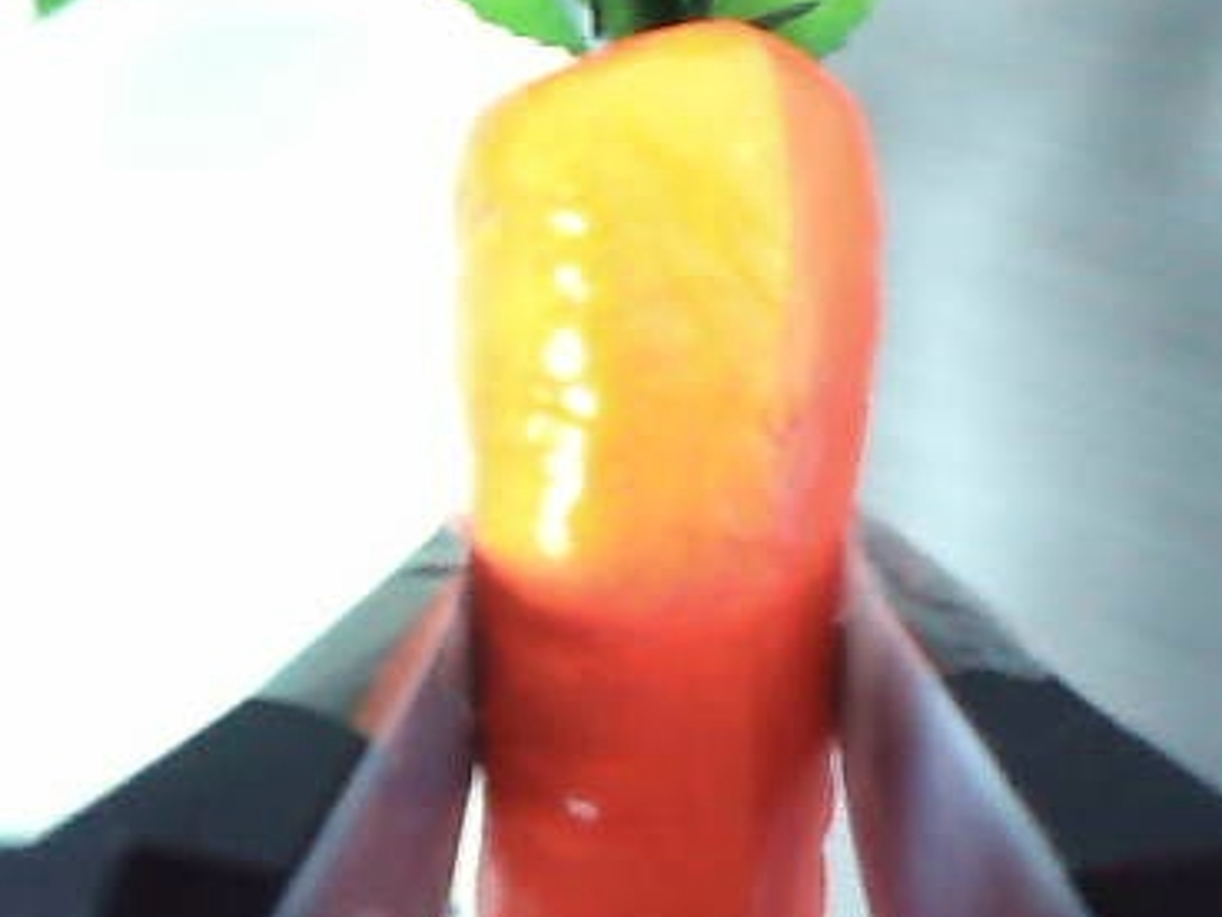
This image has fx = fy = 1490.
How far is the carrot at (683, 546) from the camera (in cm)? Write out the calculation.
Physical span ~ 3.3 cm
Edges: (476, 546), (841, 546)
Apparent span = 841 - 476 = 365 px
Depth = focal length * physical span / apparent span = 1490 * 3.3 / 365 = 13.5 cm
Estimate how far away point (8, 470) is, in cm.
27.0
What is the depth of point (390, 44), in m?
0.275
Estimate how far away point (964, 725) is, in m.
0.105
